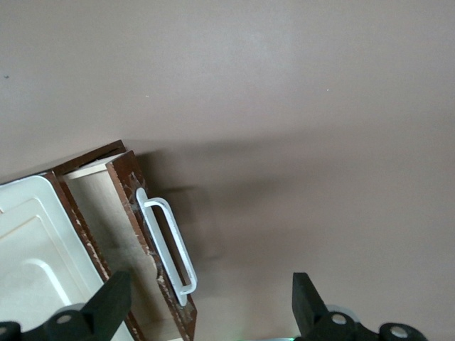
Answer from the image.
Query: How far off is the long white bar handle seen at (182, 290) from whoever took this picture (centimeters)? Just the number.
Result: 44.3
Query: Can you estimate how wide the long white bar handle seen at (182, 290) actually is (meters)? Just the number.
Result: 0.040
